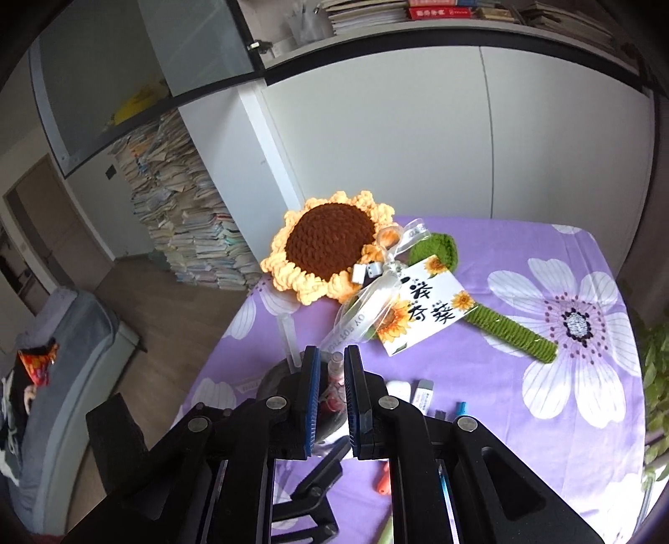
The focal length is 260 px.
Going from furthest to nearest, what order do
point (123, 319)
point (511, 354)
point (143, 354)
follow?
point (123, 319)
point (143, 354)
point (511, 354)

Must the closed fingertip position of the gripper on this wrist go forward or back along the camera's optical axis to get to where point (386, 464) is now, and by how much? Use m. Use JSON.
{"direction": "forward", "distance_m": 0.056}

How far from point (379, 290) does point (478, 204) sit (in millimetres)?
476

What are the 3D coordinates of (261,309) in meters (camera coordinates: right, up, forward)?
(-0.106, -0.035, 0.376)

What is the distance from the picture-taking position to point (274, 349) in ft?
1.040

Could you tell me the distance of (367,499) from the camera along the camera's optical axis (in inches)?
6.55

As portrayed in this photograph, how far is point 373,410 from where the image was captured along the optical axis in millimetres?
75

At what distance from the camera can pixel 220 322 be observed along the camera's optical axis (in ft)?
3.833

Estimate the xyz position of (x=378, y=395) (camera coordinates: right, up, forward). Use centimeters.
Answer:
(1.6, -3.8, 8.3)

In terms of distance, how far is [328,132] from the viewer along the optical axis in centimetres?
54.2

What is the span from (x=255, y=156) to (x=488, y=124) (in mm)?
564

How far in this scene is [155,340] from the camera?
1220mm

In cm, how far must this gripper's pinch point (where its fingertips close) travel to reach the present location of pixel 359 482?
14.9

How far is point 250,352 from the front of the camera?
0.323 meters

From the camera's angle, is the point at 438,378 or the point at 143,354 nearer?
the point at 438,378

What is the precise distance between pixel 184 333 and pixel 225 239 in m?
0.572

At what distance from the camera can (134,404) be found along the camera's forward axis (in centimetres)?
93.4

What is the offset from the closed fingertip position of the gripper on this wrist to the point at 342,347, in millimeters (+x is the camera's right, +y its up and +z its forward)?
(9, -29, 141)

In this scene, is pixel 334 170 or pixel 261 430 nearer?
pixel 261 430

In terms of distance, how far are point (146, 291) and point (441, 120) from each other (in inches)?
84.99

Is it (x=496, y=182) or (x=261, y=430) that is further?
(x=496, y=182)

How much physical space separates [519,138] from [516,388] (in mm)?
515

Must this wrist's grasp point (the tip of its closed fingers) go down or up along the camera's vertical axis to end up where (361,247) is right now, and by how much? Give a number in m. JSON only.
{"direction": "up", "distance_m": 0.087}

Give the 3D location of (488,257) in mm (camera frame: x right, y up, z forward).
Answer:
(221, 41, 315)

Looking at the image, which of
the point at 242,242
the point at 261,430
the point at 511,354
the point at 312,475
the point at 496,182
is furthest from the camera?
the point at 242,242

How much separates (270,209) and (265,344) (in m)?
0.490

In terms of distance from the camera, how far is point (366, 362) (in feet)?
0.875
